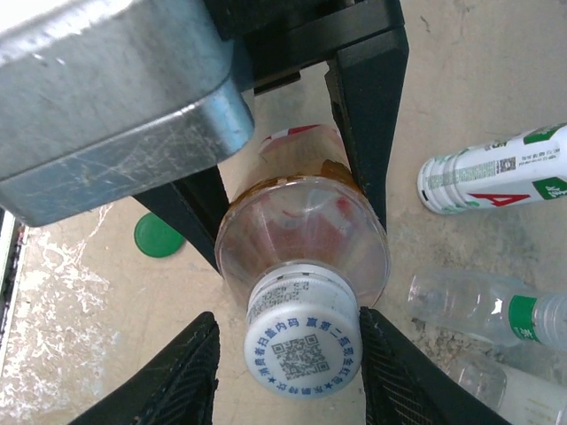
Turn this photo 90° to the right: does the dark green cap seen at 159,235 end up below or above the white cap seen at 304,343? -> Above.
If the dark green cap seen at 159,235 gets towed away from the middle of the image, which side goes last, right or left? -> Right.
